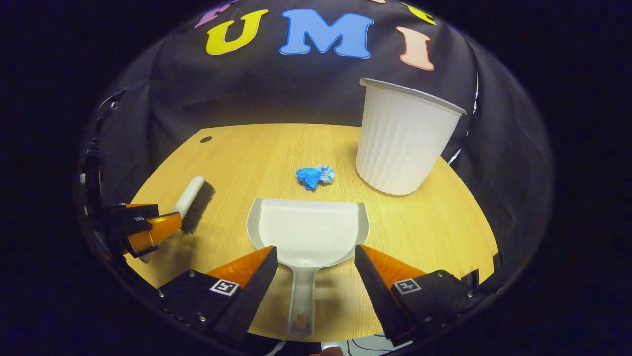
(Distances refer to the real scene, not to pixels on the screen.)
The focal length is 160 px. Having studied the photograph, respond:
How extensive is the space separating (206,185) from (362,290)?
402 millimetres

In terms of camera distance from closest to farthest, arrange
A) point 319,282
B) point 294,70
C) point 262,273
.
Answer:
point 262,273 < point 319,282 < point 294,70

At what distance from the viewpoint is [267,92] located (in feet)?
1.733

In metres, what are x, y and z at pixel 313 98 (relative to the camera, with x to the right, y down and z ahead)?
(-0.015, -0.381, 0.553)

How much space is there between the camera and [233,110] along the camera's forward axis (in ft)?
1.877

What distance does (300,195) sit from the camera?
31.8cm

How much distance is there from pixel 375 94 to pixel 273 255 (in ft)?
0.960

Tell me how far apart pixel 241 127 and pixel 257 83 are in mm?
226

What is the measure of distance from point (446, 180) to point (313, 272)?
47.3 centimetres

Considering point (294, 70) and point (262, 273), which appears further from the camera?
point (294, 70)

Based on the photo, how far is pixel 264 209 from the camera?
278mm

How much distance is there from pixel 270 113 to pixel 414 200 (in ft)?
2.090

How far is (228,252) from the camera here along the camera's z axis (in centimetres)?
20.9

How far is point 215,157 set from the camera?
1.321 ft

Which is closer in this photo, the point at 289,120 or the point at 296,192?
the point at 296,192

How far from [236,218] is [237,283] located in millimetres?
214

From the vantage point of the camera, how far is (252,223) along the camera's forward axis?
231 mm

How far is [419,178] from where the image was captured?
27.7 centimetres

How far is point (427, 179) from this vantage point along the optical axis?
37.0 cm

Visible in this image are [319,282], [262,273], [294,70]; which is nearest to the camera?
[262,273]

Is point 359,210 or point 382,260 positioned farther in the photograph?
point 359,210

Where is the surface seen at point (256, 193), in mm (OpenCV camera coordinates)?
(-128, 28, 314)

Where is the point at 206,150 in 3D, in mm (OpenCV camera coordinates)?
(-378, -124, 435)
